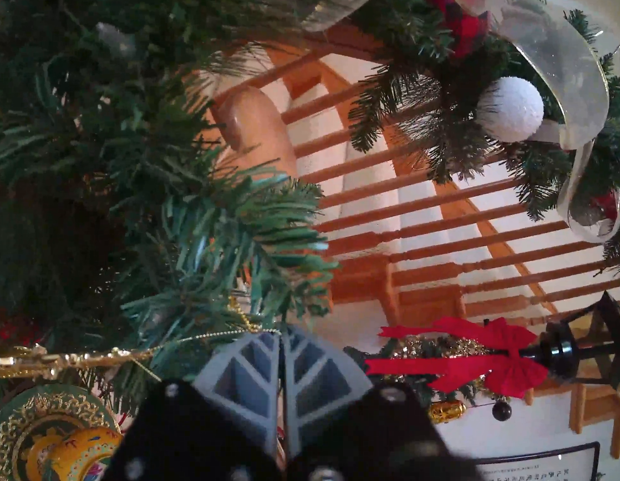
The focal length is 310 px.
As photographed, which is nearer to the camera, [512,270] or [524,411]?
[512,270]

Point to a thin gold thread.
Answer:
(233,332)

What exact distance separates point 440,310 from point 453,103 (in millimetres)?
779

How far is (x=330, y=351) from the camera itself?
0.312ft

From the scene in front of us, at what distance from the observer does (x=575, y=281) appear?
2.938 ft

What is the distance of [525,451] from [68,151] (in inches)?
59.27

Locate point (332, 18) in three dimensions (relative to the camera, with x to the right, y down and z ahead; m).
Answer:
(0.015, -0.131, 0.173)

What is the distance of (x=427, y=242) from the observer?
2.906ft

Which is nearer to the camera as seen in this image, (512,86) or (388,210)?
(512,86)

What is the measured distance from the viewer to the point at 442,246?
876mm

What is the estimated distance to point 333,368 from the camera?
88 mm

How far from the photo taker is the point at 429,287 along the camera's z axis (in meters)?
0.989

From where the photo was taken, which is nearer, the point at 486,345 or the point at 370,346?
the point at 486,345

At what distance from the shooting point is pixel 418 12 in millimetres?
222

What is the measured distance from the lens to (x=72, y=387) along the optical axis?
0.451 m

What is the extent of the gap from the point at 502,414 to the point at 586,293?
462mm

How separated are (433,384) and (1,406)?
0.869 m

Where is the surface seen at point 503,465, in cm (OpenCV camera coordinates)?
(74.0, 83.5, 101.6)
